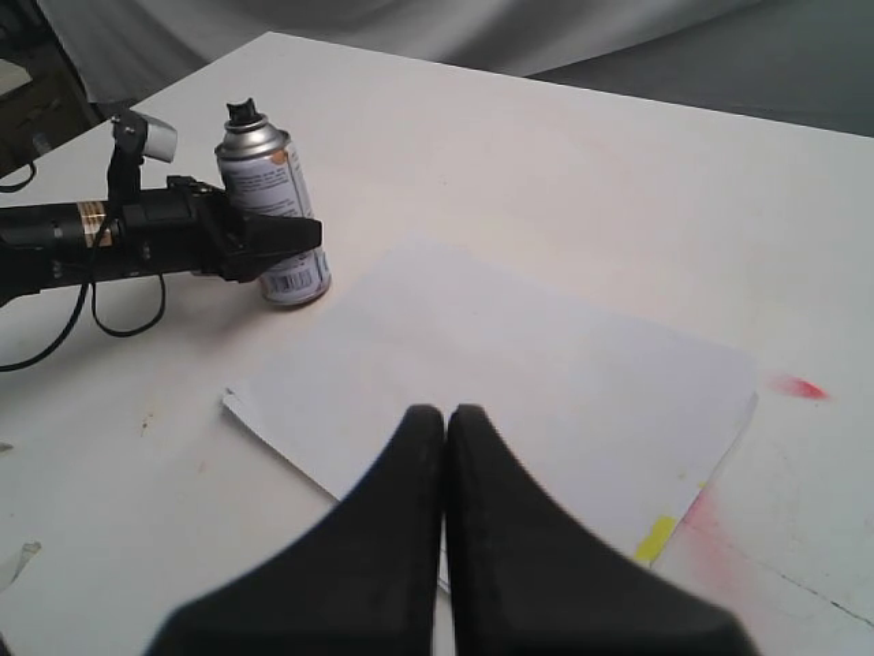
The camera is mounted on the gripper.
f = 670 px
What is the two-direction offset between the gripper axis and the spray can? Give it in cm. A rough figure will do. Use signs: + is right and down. [-13, +0]
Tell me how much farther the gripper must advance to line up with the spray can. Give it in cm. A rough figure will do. 39
